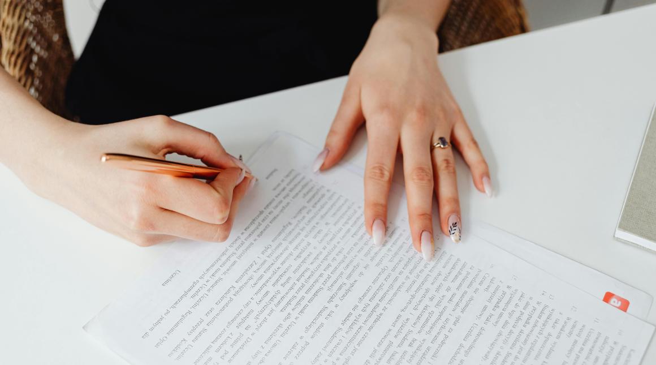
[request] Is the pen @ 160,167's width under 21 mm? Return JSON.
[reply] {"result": true}
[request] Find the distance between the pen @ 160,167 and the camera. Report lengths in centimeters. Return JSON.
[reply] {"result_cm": 56.0}
